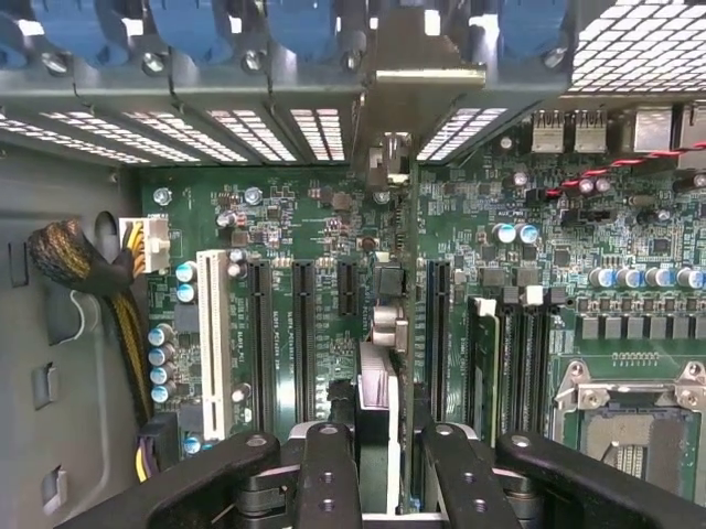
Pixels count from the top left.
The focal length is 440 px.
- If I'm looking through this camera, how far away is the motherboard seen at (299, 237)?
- 200 millimetres from the camera.
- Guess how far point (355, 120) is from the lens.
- I'd say 115 millimetres.
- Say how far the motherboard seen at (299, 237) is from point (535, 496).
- Estimated: 140 millimetres.
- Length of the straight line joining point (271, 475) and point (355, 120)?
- I'd say 89 millimetres.
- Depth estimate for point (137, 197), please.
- Point (137, 197) sits about 201 millimetres away.
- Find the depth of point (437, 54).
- Point (437, 54) sits about 85 millimetres away.
